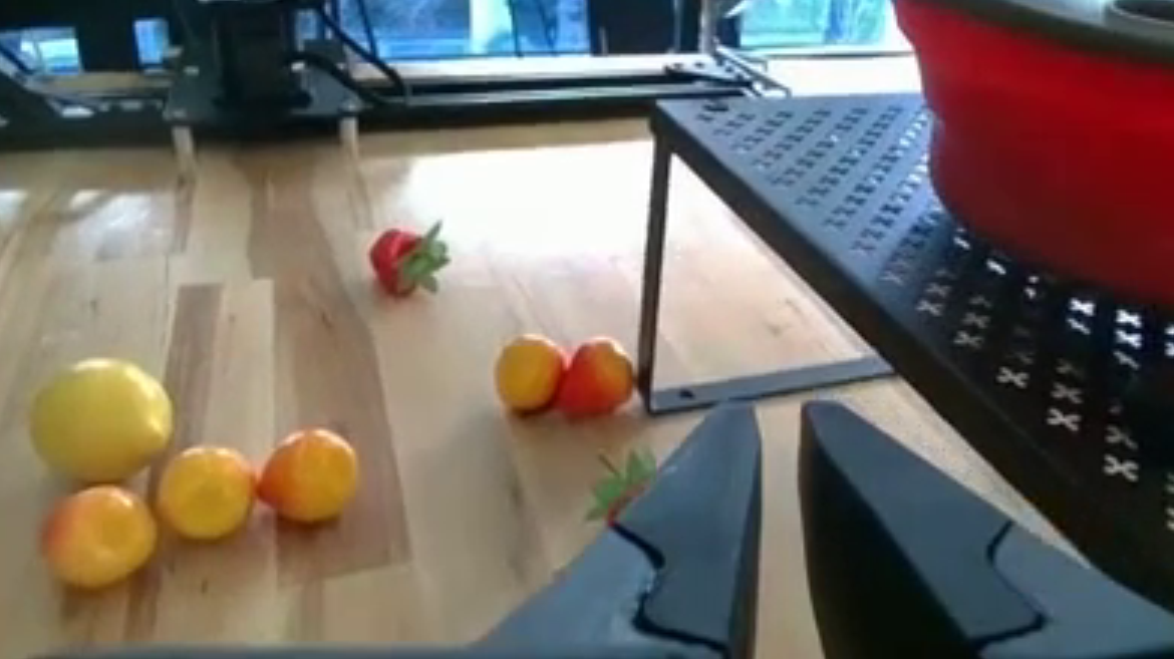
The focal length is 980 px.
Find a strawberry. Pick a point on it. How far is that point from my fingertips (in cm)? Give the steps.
Where the fingertips would meet: pixel (795, 434), depth ≈ 10.9 cm
Strawberry: pixel (410, 257), depth ≈ 49.6 cm
Forward = object depth - fingertip depth = 49.6 - 10.9 = 38.7 cm
Right of the fingertips ≈ -15.8 cm
Down from the fingertips ≈ -2.4 cm
Total distance = sqrt(forward^2 + right^2 + down^2) = sqrt(38.7^2 + (-15.8)^2 + (-2.4)^2) = 41.9 cm
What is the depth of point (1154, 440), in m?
0.185
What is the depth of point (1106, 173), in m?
0.202
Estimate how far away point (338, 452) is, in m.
0.343
